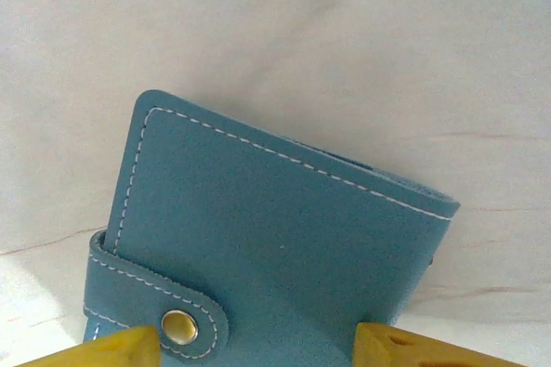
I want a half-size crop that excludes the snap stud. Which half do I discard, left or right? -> left
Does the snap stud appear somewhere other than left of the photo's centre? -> no
